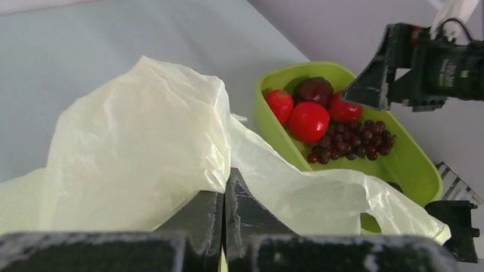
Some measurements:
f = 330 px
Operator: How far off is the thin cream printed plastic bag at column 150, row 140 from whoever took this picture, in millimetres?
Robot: ~150 mm
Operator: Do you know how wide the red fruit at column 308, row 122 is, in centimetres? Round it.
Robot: ~7 cm
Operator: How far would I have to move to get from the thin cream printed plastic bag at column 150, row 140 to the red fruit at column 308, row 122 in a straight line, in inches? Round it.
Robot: ~20 in
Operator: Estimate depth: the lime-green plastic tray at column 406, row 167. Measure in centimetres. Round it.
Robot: ~67 cm
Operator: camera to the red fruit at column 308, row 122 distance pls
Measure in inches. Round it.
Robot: ~25 in
